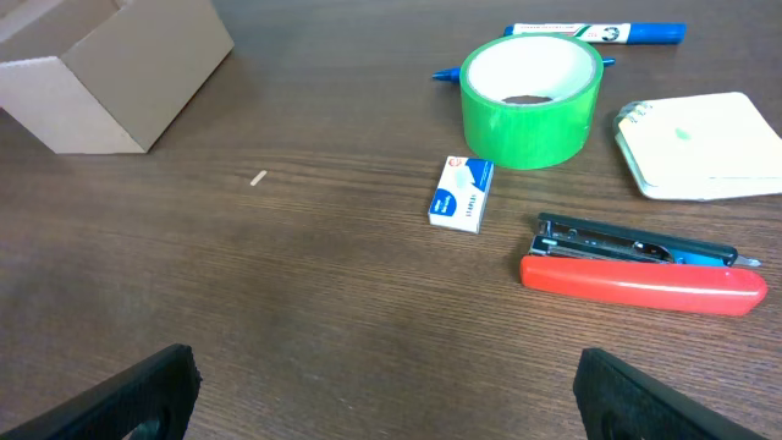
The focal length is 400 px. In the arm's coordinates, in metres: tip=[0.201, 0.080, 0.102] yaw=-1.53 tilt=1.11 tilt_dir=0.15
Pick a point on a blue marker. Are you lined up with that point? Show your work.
Blue marker: at (626, 32)
Where the gripper would land if lowered straight down: below the picture
Offset right in the picture ≈ 0.177 m
Offset up in the picture ≈ 0.293 m
Picture right, in the arm's axes = (cos(yaw), sin(yaw)) = (cos(-1.53), sin(-1.53)) = (0.041, -0.999)
Picture up, in the arm's axes = (-sin(yaw), cos(yaw)) = (0.999, 0.041)
Move = offset right × picture right + offset up × picture up = 0.177 × (0.041, -0.999) + 0.293 × (0.999, 0.041) = (0.300, -0.165) m
New position = tip + move = (0.201, 0.080) + (0.300, -0.165) = (0.501, -0.085) m
Length of the move = √(0.300² + (-0.165)²) = 0.342 m
Lined up (within 0.02 m)? 0.342 ≥ 0.02, so no
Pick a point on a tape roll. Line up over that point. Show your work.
Tape roll: at (528, 136)
Where the gripper would land if lowered straight down: below the picture
Offset right in the picture ≈ 0.071 m
Offset up in the picture ≈ 0.167 m
Picture right, in the arm's axes = (cos(yaw), sin(yaw)) = (cos(-1.53), sin(-1.53)) = (0.041, -0.999)
Picture up, in the arm's axes = (-sin(yaw), cos(yaw)) = (0.999, 0.041)
Move = offset right × picture right + offset up × picture up = 0.071 × (0.041, -0.999) + 0.167 × (0.999, 0.041) = (0.170, -0.064) m
New position = tip + move = (0.201, 0.080) + (0.170, -0.064) = (0.371, 0.016) m
Length of the move = √(0.170² + (-0.064)²) = 0.182 m
Lined up to begin with (within 0.02 m)? 0.182 ≥ 0.02, so no
